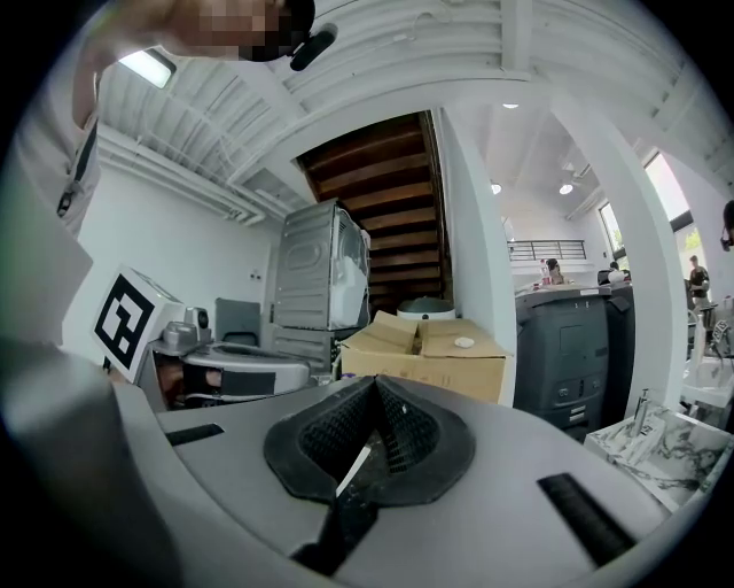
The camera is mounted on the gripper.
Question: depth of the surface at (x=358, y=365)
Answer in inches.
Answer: Roughly 21.7 inches

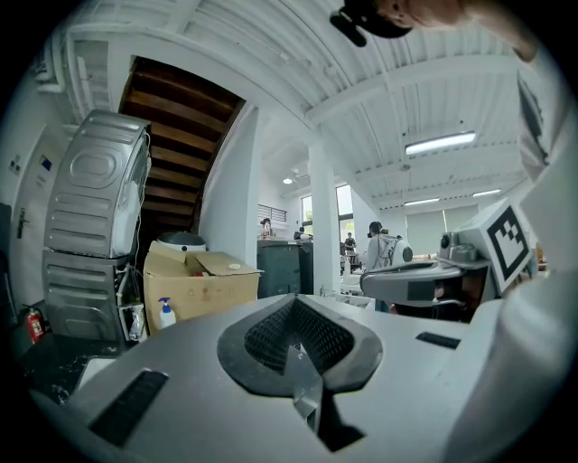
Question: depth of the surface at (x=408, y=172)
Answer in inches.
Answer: Roughly 100.0 inches

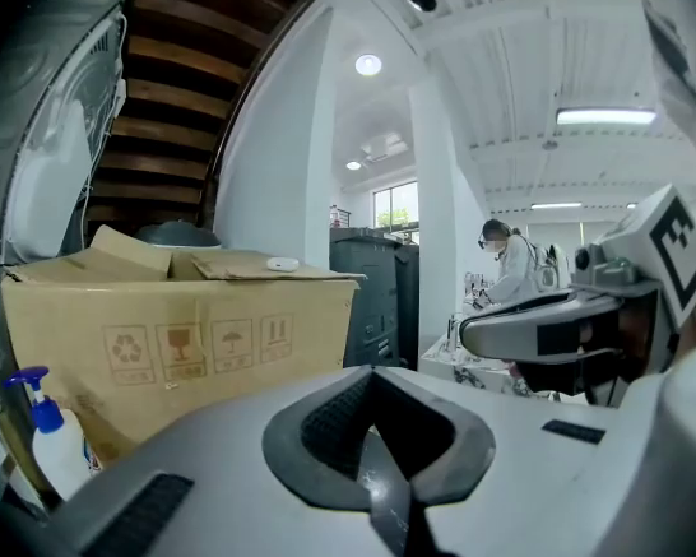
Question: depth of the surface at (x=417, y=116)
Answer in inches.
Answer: Roughly 44.2 inches

